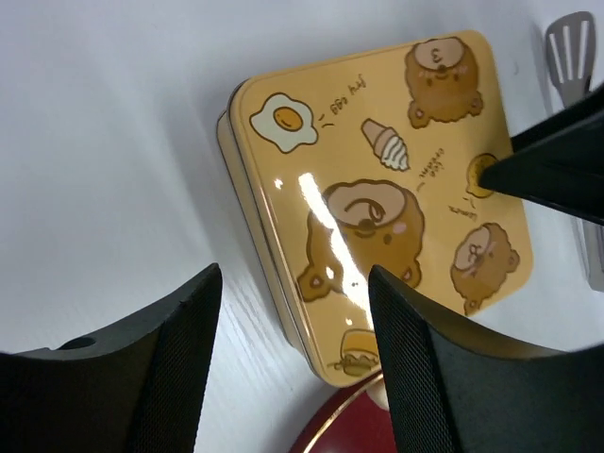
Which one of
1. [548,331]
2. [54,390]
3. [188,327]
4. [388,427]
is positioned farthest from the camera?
[548,331]

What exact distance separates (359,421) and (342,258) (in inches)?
6.23

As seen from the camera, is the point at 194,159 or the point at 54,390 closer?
the point at 54,390

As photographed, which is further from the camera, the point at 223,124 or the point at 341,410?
the point at 341,410

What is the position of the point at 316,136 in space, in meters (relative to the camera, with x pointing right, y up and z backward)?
(0.007, 0.049, -0.196)

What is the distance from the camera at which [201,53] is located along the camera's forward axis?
0.756 ft

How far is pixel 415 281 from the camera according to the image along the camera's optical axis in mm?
227

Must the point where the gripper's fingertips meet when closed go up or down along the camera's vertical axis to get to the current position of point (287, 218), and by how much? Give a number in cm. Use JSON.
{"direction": "up", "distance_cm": 2.3}

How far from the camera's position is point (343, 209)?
20.5 centimetres

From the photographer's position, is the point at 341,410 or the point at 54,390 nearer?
the point at 54,390

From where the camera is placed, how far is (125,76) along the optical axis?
0.709 feet

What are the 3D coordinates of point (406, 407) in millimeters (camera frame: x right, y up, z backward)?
(28, -48, -99)

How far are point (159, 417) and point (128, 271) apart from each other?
0.524ft

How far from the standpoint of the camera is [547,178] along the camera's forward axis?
21.5 centimetres

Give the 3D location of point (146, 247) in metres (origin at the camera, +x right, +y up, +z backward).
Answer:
(-0.096, -0.012, -0.226)

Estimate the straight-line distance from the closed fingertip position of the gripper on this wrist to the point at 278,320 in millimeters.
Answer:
121

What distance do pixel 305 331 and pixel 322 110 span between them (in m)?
0.120

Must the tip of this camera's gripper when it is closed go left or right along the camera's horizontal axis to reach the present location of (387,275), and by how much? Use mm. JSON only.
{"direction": "right", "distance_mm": 33}

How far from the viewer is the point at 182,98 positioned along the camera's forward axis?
0.749 ft

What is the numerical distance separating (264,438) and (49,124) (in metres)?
0.245

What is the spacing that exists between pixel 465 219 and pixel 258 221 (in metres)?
0.133

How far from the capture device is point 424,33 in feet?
0.946

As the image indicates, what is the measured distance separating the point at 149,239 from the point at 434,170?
0.179m

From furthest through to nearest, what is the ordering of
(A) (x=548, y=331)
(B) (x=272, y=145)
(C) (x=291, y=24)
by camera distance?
(A) (x=548, y=331), (C) (x=291, y=24), (B) (x=272, y=145)

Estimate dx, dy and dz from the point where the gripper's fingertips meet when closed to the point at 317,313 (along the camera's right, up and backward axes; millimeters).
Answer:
(11, -29, -55)

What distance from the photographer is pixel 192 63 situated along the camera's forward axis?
0.229 metres

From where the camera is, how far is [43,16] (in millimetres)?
200
